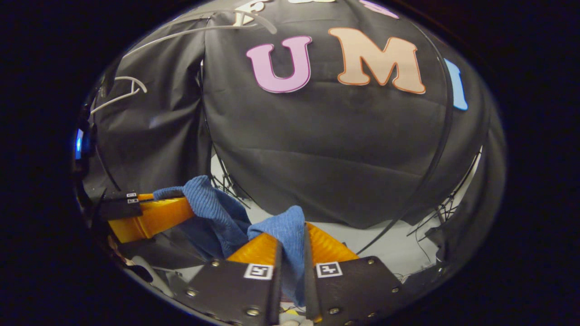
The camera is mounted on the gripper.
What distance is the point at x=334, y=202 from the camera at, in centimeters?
81.8 centimeters from the camera.
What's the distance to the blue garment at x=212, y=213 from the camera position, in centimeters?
The camera is 12.2 centimeters from the blue garment at x=212, y=213.
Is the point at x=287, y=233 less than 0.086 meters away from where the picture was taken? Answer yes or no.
No.
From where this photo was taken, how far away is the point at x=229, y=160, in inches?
34.5 inches.
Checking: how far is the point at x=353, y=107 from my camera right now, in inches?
Looks like 18.7 inches.
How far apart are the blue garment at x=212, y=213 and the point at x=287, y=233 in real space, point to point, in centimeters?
~7.6 centimeters
